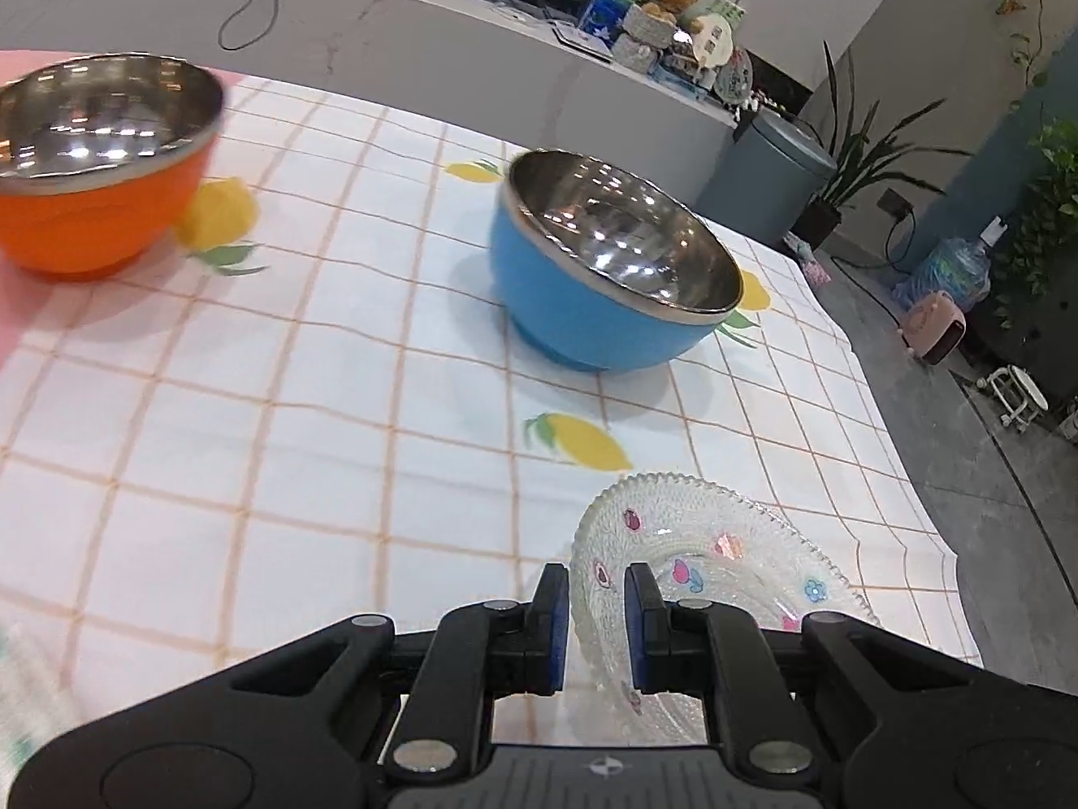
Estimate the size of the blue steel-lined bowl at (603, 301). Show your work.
Physical size ≈ 10.5 cm
Edges: (501, 200), (698, 340)
Apparent size = sqrt((698 - 501)^2 + (340 - 200)^2) = 242 px
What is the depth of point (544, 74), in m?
1.247
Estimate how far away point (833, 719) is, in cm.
7.7
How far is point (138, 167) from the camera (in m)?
0.151
